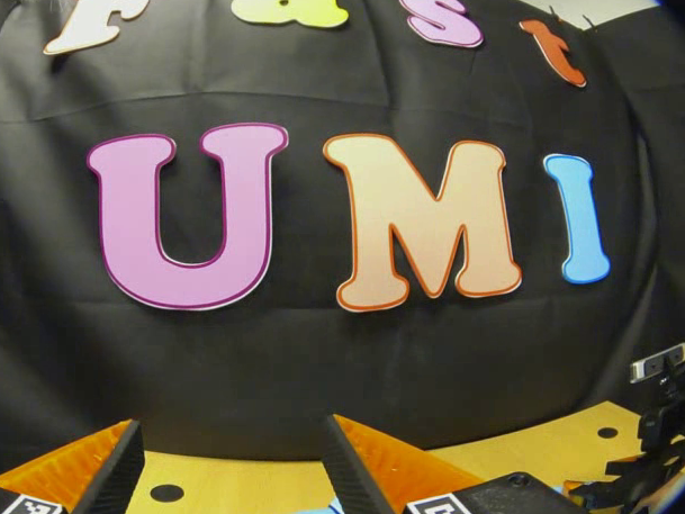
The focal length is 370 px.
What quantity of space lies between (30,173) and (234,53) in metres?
0.455

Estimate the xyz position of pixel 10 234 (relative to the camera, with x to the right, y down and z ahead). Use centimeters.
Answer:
(-55.1, -5.2, 41.5)

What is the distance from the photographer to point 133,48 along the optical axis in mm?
517

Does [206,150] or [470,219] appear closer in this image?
[206,150]

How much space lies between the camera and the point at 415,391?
0.535m

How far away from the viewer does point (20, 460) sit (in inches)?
14.05

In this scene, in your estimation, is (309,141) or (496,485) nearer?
(496,485)

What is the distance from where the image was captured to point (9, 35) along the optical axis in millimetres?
452

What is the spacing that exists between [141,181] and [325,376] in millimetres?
441

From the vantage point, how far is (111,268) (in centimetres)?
45.5

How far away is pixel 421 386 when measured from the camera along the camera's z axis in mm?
536

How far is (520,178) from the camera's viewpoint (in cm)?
59.4

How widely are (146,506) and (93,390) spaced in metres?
0.239

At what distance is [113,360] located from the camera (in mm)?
448

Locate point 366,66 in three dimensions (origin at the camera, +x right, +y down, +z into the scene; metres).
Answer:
(0.072, -0.404, 0.599)

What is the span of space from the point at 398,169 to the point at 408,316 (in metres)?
0.254

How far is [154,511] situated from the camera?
32.3cm

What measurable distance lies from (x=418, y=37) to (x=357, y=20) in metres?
0.137

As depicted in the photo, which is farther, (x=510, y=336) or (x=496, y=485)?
(x=510, y=336)

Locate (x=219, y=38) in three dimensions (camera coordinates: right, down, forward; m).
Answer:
(-0.199, -0.490, 0.553)

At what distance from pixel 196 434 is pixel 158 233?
375mm
